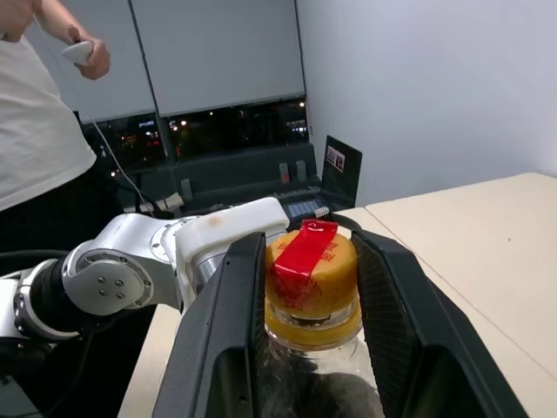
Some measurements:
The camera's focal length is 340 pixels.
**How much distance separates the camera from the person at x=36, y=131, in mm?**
Somewhere near 710 millimetres.

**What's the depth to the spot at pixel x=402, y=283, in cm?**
Roughly 6.8 centimetres.

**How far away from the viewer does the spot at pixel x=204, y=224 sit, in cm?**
Approximately 13.5 centimetres.

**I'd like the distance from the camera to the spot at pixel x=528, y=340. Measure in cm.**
33.1 centimetres, roughly.

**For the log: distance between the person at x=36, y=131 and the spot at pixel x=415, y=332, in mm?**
It comes to 858 millimetres.

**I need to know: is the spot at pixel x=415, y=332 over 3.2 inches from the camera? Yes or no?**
no

